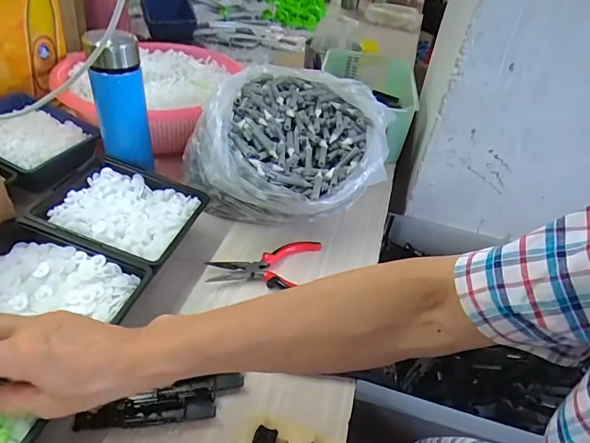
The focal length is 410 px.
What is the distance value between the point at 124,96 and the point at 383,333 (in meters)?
0.440

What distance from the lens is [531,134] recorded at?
0.625 metres

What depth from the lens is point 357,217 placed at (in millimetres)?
640

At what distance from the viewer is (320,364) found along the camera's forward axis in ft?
1.035

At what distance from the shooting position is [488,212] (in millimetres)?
722

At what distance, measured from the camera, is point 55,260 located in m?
0.426

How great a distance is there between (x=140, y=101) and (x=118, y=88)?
0.101 ft

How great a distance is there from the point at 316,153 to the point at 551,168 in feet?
1.227

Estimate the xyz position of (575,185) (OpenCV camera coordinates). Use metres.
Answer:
(0.442, -0.057, 0.646)

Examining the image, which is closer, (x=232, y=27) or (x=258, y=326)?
(x=258, y=326)

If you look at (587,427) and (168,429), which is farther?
(168,429)

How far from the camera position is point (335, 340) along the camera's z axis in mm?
305

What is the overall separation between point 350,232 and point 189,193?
0.788ft

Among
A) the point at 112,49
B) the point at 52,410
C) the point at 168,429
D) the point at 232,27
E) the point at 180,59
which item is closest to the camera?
the point at 52,410

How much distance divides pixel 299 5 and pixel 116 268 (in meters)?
1.687

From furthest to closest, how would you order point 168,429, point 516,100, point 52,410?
1. point 516,100
2. point 168,429
3. point 52,410

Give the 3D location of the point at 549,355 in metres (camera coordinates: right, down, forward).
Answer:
(0.181, 0.095, 0.293)

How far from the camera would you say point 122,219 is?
1.628 ft

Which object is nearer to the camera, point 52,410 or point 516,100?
point 52,410

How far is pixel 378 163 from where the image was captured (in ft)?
1.850

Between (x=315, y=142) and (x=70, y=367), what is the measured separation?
1.354 ft

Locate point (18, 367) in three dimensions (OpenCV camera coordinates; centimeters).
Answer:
(-18.8, 9.9, 28.0)

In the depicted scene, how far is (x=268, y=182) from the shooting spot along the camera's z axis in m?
0.504
